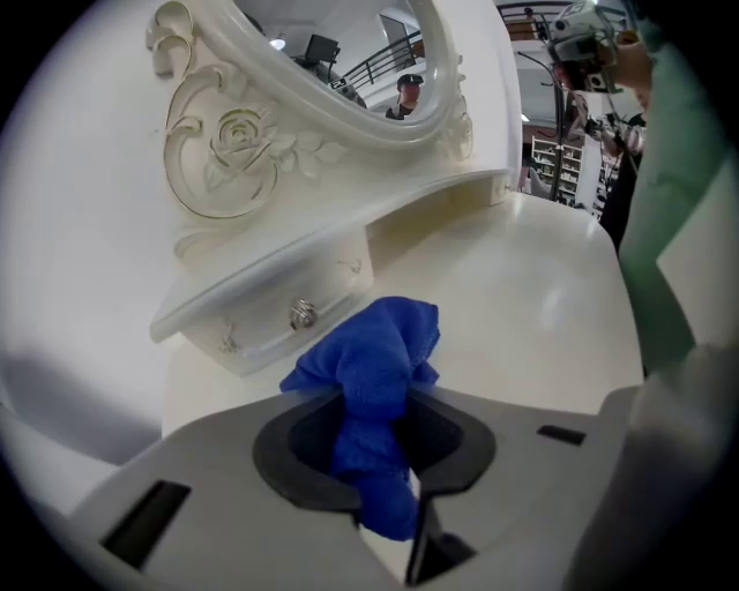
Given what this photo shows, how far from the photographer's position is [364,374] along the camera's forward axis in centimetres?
8.3

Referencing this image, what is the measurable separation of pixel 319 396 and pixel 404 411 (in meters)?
0.043

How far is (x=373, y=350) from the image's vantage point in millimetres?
89

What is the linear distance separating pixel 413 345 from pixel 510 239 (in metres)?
0.283

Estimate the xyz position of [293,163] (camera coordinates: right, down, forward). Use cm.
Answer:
(-9.3, -16.4, 17.5)

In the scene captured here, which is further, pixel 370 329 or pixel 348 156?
pixel 348 156

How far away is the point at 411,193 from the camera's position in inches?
6.35

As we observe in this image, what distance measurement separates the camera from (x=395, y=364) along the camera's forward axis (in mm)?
86

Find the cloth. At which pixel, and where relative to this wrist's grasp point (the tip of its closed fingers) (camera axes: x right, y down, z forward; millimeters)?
[387,345], offset (2, -26, -18)

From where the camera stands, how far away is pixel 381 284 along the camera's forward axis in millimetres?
208

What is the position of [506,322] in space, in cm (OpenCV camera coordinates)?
(13.1, 2.6, 14.1)

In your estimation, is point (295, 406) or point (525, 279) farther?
point (525, 279)

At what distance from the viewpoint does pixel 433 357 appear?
0.441 ft

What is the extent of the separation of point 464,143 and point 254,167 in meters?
0.522

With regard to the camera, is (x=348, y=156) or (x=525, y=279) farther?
(x=348, y=156)

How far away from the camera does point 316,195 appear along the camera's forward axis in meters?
0.210

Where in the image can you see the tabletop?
[530,289]

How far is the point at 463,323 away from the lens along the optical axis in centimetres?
15.1

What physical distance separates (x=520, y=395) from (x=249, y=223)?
0.305 metres
